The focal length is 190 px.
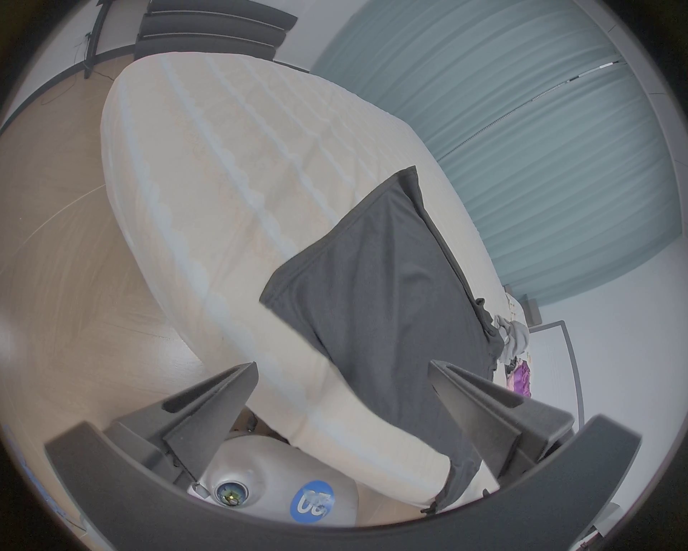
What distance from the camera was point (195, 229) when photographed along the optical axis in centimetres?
11.6

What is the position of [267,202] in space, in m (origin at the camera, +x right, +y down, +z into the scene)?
(-0.071, -0.068, 0.160)

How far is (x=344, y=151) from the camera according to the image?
0.922 ft

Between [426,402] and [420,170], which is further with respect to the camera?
[420,170]

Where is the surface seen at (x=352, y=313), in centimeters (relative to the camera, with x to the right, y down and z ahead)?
(0.8, 3.5, 17.0)

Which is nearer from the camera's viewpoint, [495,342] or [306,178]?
[306,178]

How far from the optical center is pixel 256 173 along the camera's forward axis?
0.16 meters

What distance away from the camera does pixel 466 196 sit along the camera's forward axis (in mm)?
1281

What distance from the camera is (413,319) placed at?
233 mm

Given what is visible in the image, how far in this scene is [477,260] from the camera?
0.70 meters

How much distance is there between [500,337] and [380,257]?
0.55 meters

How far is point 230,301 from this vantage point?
0.12 m

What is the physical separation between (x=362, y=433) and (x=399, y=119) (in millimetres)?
1351

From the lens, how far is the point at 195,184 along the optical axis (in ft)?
0.40

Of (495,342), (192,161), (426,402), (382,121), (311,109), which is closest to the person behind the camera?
(192,161)

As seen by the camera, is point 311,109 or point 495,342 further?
point 495,342

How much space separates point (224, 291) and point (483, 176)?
174.2 cm

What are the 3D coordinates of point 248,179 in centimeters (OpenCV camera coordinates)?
(-9.1, -9.1, 15.3)

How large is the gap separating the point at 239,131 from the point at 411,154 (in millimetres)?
651

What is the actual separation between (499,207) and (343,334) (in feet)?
5.66

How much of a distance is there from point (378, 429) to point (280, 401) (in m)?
0.10

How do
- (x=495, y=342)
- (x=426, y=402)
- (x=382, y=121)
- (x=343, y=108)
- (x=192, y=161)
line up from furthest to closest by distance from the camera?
1. (x=382, y=121)
2. (x=495, y=342)
3. (x=343, y=108)
4. (x=426, y=402)
5. (x=192, y=161)

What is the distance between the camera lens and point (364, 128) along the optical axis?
0.40 m
